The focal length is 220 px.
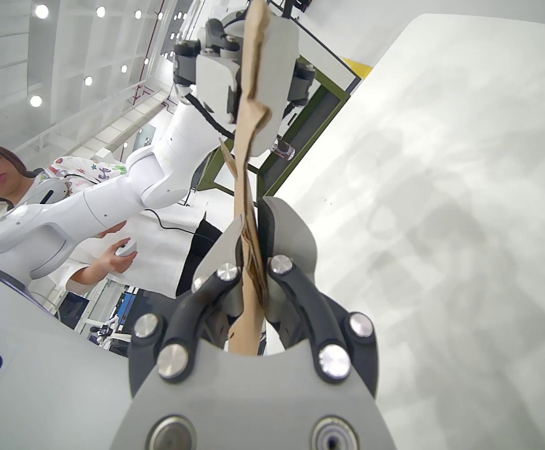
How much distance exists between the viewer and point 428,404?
185mm

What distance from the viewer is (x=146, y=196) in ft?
1.35

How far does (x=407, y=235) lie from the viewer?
0.26 meters

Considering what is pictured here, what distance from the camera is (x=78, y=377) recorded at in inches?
12.02

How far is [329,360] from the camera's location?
57 mm

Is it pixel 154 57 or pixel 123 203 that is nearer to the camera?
pixel 123 203

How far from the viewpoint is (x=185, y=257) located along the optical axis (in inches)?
31.29

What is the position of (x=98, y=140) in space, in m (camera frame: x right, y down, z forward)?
(-4.569, -2.192, 5.081)

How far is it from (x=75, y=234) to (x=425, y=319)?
0.60 m

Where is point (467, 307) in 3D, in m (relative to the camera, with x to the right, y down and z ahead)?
(0.175, 0.075, 0.185)

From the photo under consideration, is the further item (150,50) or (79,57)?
(150,50)

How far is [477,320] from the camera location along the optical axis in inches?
6.92

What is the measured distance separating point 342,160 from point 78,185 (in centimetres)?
83.5

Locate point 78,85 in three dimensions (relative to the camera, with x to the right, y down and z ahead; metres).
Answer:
(-4.409, -3.132, 4.161)

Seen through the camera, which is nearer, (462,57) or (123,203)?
(462,57)

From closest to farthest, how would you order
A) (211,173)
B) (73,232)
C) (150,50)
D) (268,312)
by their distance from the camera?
(268,312), (73,232), (211,173), (150,50)

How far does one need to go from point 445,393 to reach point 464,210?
0.562ft

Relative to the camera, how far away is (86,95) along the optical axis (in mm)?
4538

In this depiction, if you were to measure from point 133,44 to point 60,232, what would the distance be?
731.8 centimetres

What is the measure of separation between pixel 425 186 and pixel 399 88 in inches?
7.79

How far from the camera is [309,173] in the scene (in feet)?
1.66

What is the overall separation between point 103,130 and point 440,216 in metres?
7.28

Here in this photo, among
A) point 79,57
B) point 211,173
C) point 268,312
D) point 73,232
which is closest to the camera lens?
point 268,312
